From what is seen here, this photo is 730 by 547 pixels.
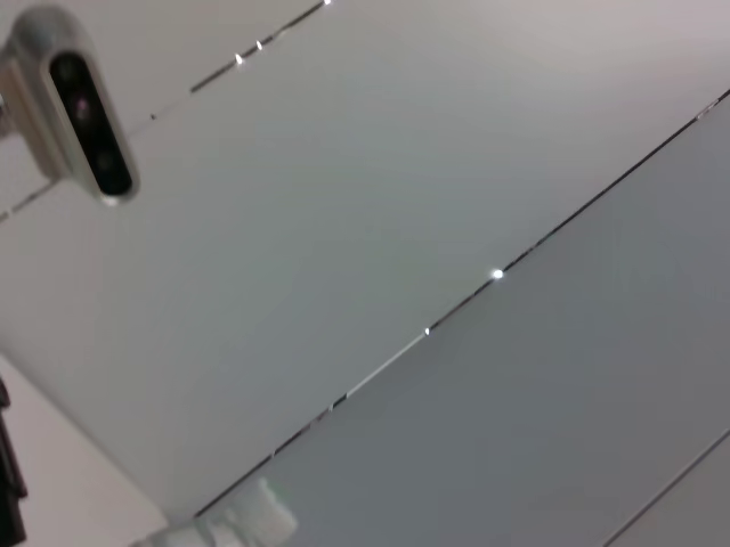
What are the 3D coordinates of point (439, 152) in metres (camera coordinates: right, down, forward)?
(0.081, -0.149, 0.836)

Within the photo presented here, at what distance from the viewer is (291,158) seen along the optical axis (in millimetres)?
780

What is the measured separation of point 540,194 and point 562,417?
13.58 inches

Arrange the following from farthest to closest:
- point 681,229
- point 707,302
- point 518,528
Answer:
point 681,229 > point 707,302 > point 518,528

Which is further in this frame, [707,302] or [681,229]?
[681,229]

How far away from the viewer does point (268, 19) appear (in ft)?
2.42

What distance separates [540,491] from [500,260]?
36.6 cm

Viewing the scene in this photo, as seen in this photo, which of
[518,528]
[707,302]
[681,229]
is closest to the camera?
[518,528]

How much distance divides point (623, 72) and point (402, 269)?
381 mm

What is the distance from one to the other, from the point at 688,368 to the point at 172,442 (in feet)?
1.84

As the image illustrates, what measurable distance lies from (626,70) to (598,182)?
0.477 feet

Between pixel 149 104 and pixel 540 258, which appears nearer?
pixel 149 104

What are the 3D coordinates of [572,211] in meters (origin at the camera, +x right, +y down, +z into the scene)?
(0.263, -0.084, 0.913)

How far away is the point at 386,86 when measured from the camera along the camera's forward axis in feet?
2.61

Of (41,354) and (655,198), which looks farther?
(655,198)

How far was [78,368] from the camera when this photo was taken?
2.499 feet

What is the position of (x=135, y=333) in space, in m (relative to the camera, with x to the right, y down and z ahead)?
(-0.264, 0.065, 0.772)

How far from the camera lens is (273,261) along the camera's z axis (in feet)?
2.63

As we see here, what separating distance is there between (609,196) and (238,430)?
0.56 metres

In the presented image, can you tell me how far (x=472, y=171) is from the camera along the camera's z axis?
0.86 metres

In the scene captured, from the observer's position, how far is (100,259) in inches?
29.22

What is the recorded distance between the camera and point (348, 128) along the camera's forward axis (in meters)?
0.79

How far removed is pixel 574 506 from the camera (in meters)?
0.57
